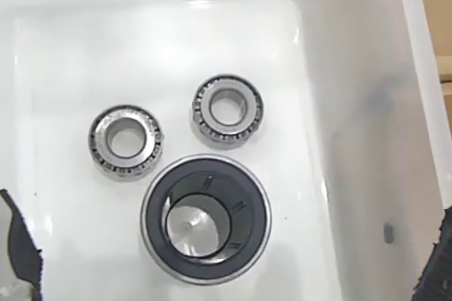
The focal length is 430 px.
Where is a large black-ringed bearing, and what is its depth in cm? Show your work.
Pixel: (227, 182)
Opposite edges: (141, 220), (270, 220)
Apparent size = 270 - 141 = 129 px
True size: about 5.0 cm
Depth = focal length * true size / apparent size = 430 * 5.0 / 129 = 16.7 cm
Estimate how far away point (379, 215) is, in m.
0.198
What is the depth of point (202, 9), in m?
0.255
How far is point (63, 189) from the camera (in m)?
0.229
